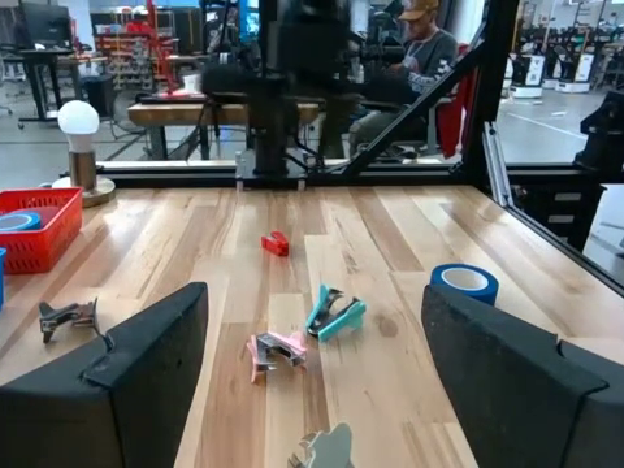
Please report the distance between the lens and the point at x=525, y=382. 72mm.
What's the camera's distance to the point at x=542, y=423? 69mm.
Estimate depth: the point at x=475, y=442. 87mm.
Say the depth of the point at x=35, y=273. 455mm.
